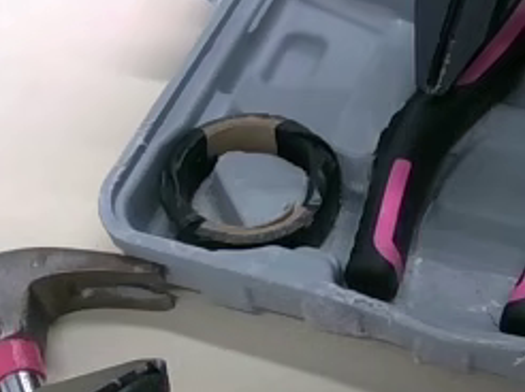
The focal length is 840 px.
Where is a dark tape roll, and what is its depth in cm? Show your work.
Pixel: (197, 150)
Endpoints: (161, 182), (340, 182)
Size in the image = 340 - 161 = 179 px
Real size: about 4.3 cm
Distance = focal length * real size / size in the image = 840 * 4.3 / 179 = 20.2 cm
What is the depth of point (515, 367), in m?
0.17
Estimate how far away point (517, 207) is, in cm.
20.1
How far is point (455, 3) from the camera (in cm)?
19.8
